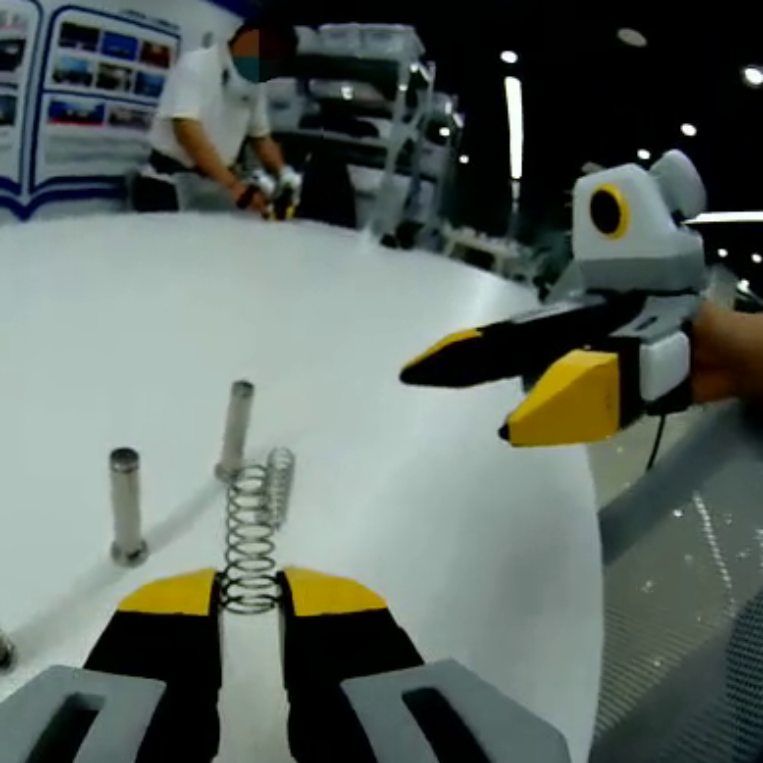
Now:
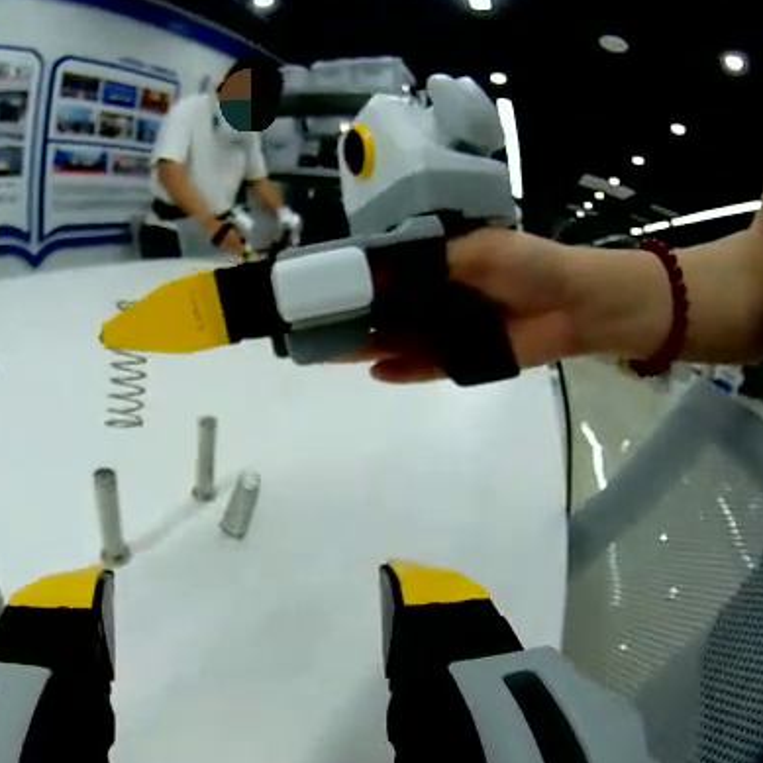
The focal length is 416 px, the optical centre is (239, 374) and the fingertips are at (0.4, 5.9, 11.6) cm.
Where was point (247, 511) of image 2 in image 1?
[281, 495]
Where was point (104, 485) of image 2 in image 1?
[123, 469]
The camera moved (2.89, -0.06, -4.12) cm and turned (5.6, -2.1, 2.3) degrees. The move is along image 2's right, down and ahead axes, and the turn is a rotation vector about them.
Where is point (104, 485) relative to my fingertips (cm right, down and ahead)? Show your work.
In image 1: (123, 469)
Lens distortion: too large to triangulate
Estimated depth ≈ 18.4 cm
Right of the camera ≈ -6.3 cm
Down from the camera ≈ 5.2 cm
Offset = (right, down, depth) − fingertips = (-6.3, 5.2, 18.4) − (0.4, 5.9, 11.6) = (-6.7, -0.7, 6.8) cm
Between the fingers? no
